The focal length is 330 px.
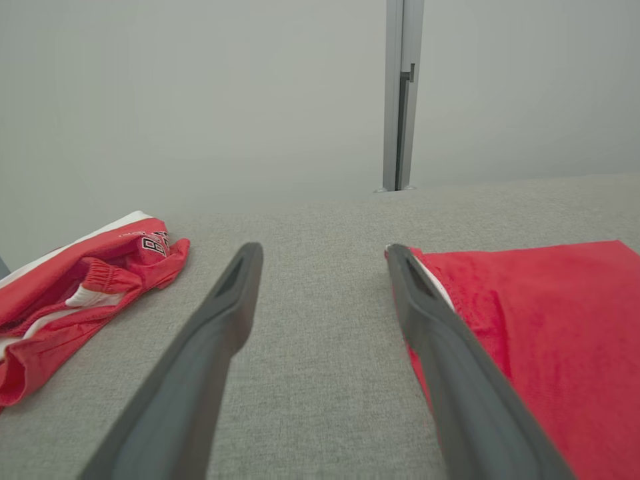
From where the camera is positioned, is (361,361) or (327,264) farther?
(327,264)

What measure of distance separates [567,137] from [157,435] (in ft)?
2.981

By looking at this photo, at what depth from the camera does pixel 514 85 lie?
63.5 cm

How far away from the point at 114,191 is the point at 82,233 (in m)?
0.155

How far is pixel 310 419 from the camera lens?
19.7cm

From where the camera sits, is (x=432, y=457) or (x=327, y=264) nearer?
(x=432, y=457)

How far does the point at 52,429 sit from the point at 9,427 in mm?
35

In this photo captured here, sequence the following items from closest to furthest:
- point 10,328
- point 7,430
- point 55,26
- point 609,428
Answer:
point 609,428 → point 7,430 → point 10,328 → point 55,26

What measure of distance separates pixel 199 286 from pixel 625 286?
33.8 centimetres

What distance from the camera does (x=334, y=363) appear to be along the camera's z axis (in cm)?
22.4

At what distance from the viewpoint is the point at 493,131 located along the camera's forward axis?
2.252ft

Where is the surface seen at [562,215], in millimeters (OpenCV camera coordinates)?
(273, -27, 347)

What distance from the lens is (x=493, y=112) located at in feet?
2.179

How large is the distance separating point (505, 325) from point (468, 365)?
159 millimetres

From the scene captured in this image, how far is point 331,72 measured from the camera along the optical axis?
0.617 meters

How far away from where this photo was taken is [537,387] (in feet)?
0.572

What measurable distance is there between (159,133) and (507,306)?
2.305 ft

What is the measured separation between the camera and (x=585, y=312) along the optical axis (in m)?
0.202

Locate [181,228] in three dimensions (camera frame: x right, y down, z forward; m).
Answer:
(-0.180, -0.015, 0.425)

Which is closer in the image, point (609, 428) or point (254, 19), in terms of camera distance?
point (609, 428)

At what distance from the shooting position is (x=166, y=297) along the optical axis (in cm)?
30.1

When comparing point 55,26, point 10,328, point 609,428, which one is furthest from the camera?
point 55,26

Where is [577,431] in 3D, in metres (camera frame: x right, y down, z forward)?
(0.133, 0.099, 0.158)
